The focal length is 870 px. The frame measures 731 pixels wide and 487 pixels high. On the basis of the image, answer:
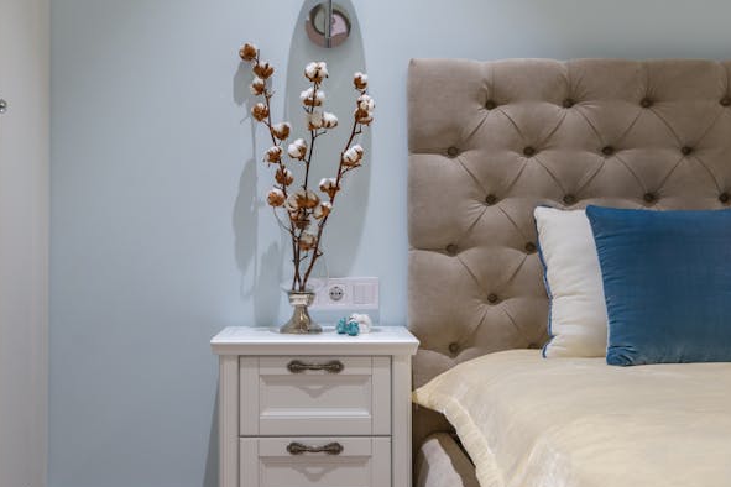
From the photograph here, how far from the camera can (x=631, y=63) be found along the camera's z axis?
7.84 ft

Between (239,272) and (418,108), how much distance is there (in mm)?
667

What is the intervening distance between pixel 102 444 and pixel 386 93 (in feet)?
4.12

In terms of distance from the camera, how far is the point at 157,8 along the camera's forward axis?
2.42 m

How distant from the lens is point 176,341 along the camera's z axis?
2418 millimetres

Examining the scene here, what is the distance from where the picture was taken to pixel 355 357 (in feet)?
6.88

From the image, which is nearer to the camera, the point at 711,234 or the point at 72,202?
the point at 711,234

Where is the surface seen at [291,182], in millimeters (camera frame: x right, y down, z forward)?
(-195, -161, 2290)

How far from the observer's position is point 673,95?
239 cm

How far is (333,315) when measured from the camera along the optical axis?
7.98 feet

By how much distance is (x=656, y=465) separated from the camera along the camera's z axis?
1.05m

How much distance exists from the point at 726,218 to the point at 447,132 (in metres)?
0.72

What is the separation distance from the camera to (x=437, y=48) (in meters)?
2.46

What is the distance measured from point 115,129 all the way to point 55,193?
25 cm

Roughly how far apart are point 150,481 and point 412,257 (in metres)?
0.96

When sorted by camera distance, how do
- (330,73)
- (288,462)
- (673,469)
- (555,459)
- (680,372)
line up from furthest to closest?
1. (330,73)
2. (288,462)
3. (680,372)
4. (555,459)
5. (673,469)

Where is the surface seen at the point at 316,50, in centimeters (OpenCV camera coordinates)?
(-14, -54, 244)

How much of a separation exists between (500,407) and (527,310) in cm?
70

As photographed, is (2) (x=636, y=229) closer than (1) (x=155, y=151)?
Yes

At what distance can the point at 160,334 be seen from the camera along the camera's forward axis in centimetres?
242

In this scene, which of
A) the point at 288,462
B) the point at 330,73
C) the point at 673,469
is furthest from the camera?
the point at 330,73

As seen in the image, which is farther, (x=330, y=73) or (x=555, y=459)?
(x=330, y=73)

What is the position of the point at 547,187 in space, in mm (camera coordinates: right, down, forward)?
(485, -150, 2354)
